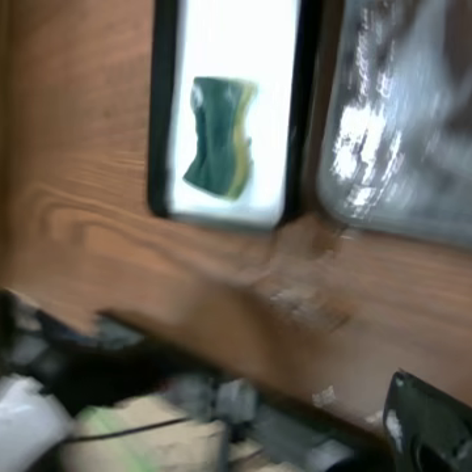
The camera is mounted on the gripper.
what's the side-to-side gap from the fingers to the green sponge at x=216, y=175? 3.3cm to the right
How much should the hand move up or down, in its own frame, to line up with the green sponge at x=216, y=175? 5.5cm down
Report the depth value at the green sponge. about 43.8cm
